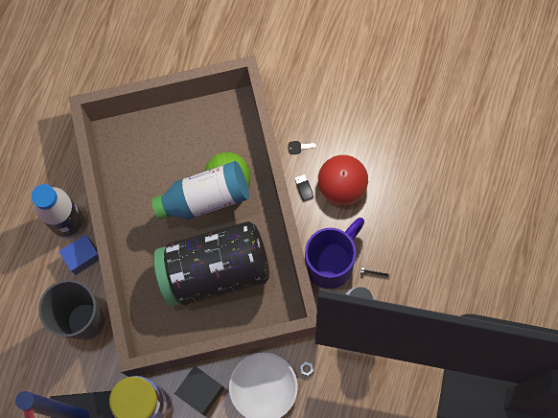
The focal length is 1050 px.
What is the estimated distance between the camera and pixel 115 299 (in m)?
1.35

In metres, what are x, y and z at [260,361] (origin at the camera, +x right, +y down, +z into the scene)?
(-0.025, 0.202, 1.391)

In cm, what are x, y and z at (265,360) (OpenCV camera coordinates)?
(-1.8, 20.1, 139.0)

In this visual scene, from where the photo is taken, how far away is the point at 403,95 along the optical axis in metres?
1.49

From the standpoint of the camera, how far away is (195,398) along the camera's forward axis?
4.424ft

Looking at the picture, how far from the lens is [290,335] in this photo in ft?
4.46

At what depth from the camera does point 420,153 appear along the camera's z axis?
1468mm

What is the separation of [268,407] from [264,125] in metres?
0.37

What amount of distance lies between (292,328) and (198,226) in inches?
8.33

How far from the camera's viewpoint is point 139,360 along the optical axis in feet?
4.37

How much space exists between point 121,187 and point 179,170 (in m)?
0.09

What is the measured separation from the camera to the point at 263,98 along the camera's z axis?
141.5 cm

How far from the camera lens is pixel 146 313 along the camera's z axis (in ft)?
4.66

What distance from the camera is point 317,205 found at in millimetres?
1453

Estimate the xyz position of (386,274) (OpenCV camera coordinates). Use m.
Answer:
(0.145, 0.089, 1.419)

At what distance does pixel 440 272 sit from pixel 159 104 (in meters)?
0.46

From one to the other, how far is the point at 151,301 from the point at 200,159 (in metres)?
0.21
